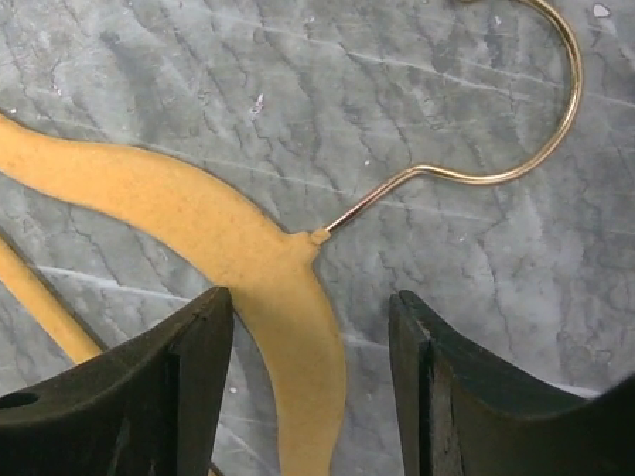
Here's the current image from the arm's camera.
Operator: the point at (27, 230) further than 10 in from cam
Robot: No.
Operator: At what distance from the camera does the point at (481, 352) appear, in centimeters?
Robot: The depth is 9.7 cm.
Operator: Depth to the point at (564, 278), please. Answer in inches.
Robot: Close to 5.9 in.
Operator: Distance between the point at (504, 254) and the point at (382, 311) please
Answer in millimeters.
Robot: I get 36 mm.
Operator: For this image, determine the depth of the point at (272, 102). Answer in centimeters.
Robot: About 13.9 cm from the camera.
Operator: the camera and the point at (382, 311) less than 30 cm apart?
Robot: Yes.
